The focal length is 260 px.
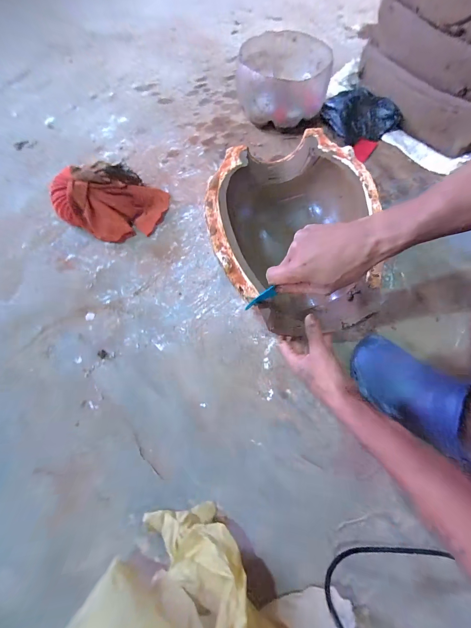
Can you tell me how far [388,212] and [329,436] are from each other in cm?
34.7

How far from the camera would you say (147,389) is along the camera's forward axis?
46.7 centimetres

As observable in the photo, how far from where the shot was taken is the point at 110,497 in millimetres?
406

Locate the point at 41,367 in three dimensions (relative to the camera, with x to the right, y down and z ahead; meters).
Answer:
(-0.364, 0.099, 0.479)

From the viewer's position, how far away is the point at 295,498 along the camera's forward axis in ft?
1.320

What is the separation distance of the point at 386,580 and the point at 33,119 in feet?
4.179

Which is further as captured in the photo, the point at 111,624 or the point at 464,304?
the point at 464,304

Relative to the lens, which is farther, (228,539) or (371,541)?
(371,541)

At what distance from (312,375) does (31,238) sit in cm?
67.4

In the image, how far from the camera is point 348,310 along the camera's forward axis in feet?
1.333

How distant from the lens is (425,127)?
0.661 m

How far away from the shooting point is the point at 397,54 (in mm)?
626

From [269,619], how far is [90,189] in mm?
767

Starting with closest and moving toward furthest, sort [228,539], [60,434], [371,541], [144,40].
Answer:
[228,539], [371,541], [60,434], [144,40]

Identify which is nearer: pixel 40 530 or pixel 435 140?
pixel 40 530

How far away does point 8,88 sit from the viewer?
751 millimetres

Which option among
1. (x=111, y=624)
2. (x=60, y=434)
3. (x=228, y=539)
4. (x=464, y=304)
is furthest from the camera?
(x=464, y=304)

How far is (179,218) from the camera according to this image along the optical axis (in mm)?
619

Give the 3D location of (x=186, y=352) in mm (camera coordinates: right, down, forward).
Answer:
(-95, 74, 492)

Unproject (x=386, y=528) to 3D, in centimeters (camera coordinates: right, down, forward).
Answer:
(22.4, 31.9, 38.0)

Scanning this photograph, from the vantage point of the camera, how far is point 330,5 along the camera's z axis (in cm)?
104.3

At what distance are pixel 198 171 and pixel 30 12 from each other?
1346 millimetres

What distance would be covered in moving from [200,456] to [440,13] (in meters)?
0.981
